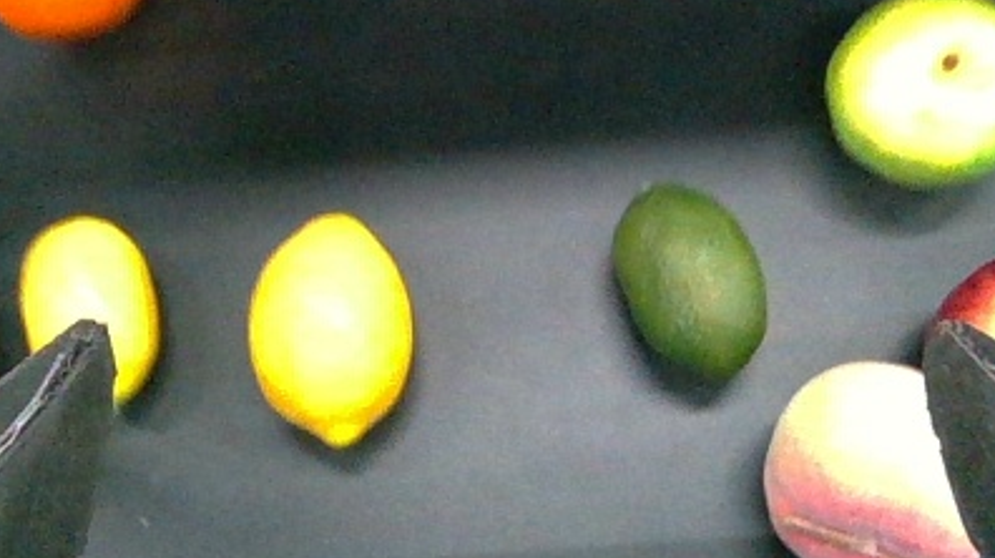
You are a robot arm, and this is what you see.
Q: Sorting the dark green fruit at (x=689, y=272) and the black shelf tier by pixel x in ascending order, which comes first, the dark green fruit at (x=689, y=272) or the black shelf tier?
A: The black shelf tier.
Q: If the robot finishes with the dark green fruit at (x=689, y=272) and moves on to the black shelf tier, is its sideways motion in the image to the left or right?
A: Left.
